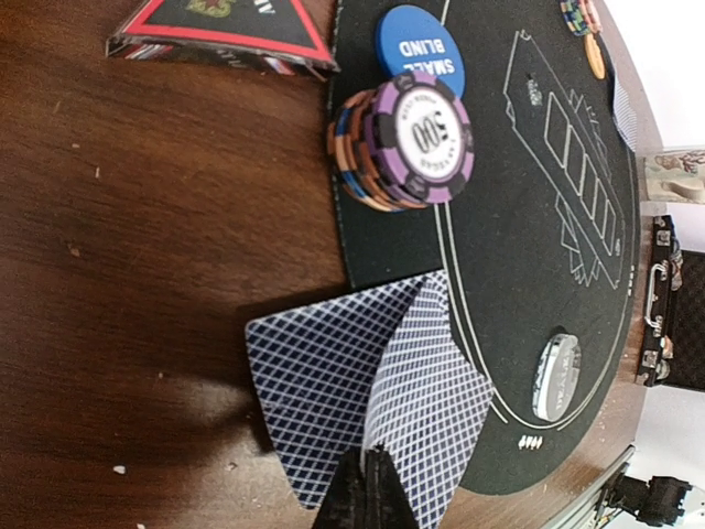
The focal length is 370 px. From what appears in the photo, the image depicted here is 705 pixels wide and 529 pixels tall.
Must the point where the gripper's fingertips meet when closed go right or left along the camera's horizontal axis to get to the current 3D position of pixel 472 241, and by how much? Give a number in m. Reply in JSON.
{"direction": "right", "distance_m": 0.047}

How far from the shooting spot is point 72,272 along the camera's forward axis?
0.071 m

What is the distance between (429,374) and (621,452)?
26.65 inches

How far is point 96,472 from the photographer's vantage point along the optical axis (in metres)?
0.074

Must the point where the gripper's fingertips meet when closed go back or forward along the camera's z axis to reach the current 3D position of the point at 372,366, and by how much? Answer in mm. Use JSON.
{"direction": "forward", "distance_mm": 22}

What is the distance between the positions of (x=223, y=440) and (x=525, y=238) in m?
0.174

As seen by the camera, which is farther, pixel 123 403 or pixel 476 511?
pixel 476 511

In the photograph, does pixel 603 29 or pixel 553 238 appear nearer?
pixel 553 238

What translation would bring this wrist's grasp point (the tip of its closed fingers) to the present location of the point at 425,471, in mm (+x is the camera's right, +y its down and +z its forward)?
(20, 11, 15)

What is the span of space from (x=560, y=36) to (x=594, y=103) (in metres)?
0.080

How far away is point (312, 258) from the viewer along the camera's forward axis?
0.113 meters

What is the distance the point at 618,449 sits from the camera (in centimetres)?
48.6

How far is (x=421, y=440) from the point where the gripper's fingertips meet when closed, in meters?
0.026

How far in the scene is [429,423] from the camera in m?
0.117

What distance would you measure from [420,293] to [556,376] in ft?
0.487

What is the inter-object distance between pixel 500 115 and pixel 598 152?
18.1 cm

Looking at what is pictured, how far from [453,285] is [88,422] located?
0.139 m

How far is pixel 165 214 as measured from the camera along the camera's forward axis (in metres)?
0.085

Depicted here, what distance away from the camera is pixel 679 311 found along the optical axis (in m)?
0.593

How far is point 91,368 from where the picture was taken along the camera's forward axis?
0.245 feet

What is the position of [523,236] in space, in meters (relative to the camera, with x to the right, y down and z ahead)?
(0.087, -0.021, 0.188)

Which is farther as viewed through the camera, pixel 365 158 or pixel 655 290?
pixel 655 290

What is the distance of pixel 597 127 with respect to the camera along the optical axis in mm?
279

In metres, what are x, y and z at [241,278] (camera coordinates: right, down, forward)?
(-0.034, 0.001, 0.100)

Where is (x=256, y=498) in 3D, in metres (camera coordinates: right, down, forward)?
(-0.035, 0.074, 0.104)

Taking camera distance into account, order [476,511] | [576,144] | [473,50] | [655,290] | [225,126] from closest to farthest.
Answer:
1. [225,126]
2. [473,50]
3. [476,511]
4. [576,144]
5. [655,290]

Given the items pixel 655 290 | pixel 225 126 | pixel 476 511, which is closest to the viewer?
pixel 225 126
